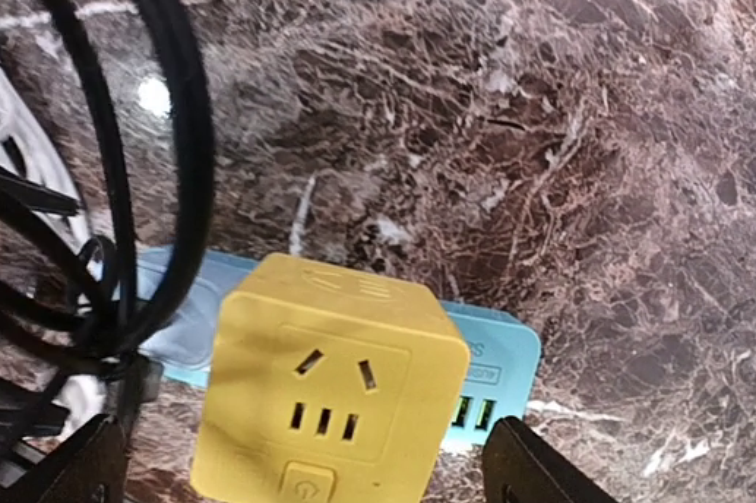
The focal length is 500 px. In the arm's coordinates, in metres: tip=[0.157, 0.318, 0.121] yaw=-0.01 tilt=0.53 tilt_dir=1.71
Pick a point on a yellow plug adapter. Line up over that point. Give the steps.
Yellow plug adapter: pixel (339, 364)
Going straight down, the gripper lands at: (313, 420)
Offset right in the picture ≈ 0.006 m
Offset up in the picture ≈ 0.015 m
Picture right, in the arm's axes = (cos(yaw), sin(yaw)) = (cos(-0.01), sin(-0.01)) = (1.000, -0.010)
Picture up, in the arm's axes = (-sin(yaw), cos(yaw)) = (0.010, 1.000)
Move = offset right × picture right + offset up × picture up = 0.006 × (1.000, -0.010) + 0.015 × (0.010, 1.000) = (0.006, 0.015) m
Goal = tip + move = (0.157, 0.318) + (0.006, 0.015) = (0.163, 0.333) m
Length of the move = √(0.006² + 0.015²) = 0.016 m
Lined up before moving (within 0.02 m)? 0.016 < 0.02, so yes
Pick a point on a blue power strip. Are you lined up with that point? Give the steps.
Blue power strip: pixel (502, 342)
Going straight down, the gripper lands at: (313, 420)
Offset right in the picture ≈ 0.064 m
Offset up in the picture ≈ 0.004 m
Picture right, in the arm's axes = (cos(yaw), sin(yaw)) = (cos(-0.01), sin(-0.01)) = (1.000, -0.010)
Picture up, in the arm's axes = (-sin(yaw), cos(yaw)) = (0.010, 1.000)
Move = offset right × picture right + offset up × picture up = 0.064 × (1.000, -0.010) + 0.004 × (0.010, 1.000) = (0.064, 0.003) m
Goal = tip + move = (0.157, 0.318) + (0.064, 0.003) = (0.221, 0.321) m
Length of the move = √(0.064² + 0.003²) = 0.064 m
Lined up (within 0.02 m)? 0.064 ≥ 0.02, so no
